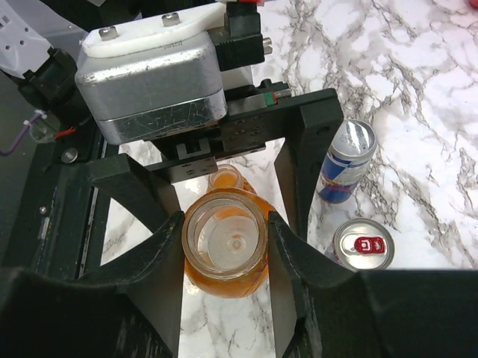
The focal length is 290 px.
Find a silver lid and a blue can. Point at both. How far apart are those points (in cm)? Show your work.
Silver lid: at (364, 246), depth ≈ 25.7 cm
Blue can: at (352, 149), depth ≈ 29.7 cm
Difference in the image plane ≈ 9.0 cm
Depth difference = 29.7 - 25.7 = 4.0 cm
Distance = √(difference in the image plane² + depth difference²) = √(9.0² + 4.0²) = 9.8 cm
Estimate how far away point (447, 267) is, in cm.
36.0
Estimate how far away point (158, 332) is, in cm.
9.2
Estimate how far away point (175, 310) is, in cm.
11.7
